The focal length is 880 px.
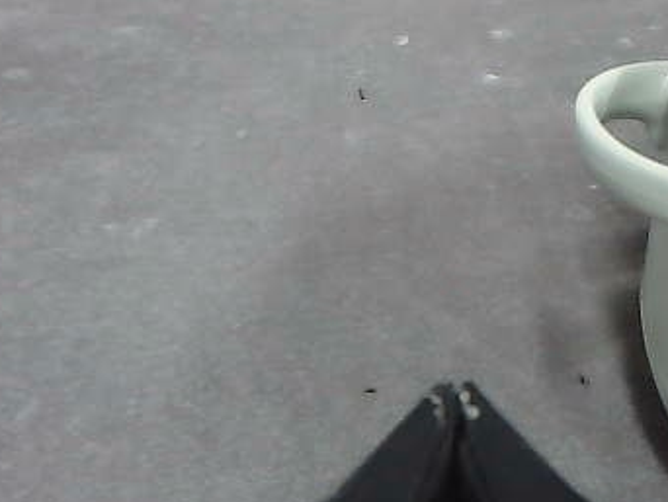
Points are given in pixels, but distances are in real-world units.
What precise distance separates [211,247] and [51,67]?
0.249 metres

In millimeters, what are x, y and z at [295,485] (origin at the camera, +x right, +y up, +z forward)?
(-11, -72, 278)

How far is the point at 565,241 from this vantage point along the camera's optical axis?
367 mm

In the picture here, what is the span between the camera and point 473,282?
1.154ft

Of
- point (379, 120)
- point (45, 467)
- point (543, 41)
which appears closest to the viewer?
point (45, 467)

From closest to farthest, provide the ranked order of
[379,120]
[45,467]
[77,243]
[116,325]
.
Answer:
[45,467]
[116,325]
[77,243]
[379,120]

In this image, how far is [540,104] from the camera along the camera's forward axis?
1.559 ft

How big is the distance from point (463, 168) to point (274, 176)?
93 millimetres

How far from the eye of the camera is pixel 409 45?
56.3 cm

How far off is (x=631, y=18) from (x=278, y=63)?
23.4 cm

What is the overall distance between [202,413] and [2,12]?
0.477 meters

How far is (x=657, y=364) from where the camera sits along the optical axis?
10.26 inches

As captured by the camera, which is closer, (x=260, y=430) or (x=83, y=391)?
(x=260, y=430)

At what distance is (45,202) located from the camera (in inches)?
17.26

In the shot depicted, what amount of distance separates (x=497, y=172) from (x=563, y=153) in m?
0.038

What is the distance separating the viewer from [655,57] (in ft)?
1.680

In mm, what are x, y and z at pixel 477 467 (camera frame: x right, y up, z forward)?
(16, -25, 101)

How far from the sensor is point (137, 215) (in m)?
0.420

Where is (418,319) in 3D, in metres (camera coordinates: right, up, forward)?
(0.032, -0.026, 0.337)

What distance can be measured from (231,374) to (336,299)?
0.173ft

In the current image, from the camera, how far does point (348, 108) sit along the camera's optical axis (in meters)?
0.496

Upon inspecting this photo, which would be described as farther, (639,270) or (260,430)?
(639,270)

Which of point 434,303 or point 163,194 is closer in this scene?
point 434,303
